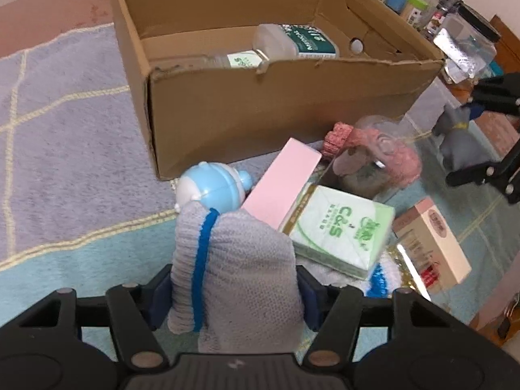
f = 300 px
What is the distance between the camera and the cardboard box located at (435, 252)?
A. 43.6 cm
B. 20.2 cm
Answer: B.
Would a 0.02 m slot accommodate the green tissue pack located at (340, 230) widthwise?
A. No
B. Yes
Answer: A.
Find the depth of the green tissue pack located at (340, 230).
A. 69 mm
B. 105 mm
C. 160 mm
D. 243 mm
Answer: C.
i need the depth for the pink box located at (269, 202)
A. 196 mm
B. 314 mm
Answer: A.
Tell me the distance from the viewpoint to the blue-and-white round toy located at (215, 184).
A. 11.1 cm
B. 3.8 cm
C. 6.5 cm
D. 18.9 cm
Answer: D.
